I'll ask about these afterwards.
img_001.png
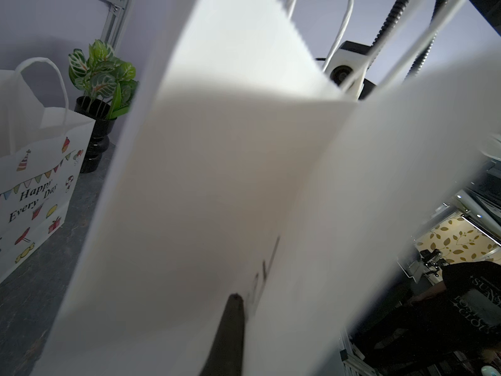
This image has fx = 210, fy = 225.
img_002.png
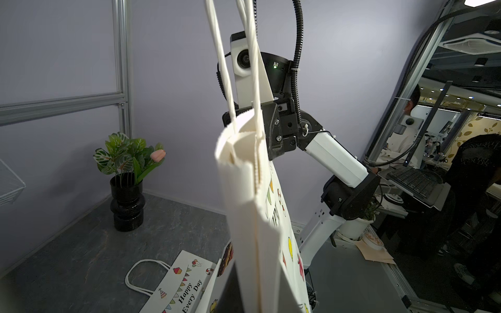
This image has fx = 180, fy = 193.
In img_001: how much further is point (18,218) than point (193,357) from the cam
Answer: 7.5 inches
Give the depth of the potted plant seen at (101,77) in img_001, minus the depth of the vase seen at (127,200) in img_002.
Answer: -4.2 inches
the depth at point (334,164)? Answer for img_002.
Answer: 14.6 inches
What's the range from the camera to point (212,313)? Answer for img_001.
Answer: 4.2 inches
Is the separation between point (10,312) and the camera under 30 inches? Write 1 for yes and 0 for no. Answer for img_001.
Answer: 1
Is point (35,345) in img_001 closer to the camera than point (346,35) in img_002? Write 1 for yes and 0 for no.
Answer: 1
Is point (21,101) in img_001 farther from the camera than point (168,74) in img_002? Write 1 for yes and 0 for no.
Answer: 0
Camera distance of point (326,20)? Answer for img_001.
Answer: 23.3 inches
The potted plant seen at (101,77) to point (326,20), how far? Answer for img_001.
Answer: 24.0 inches
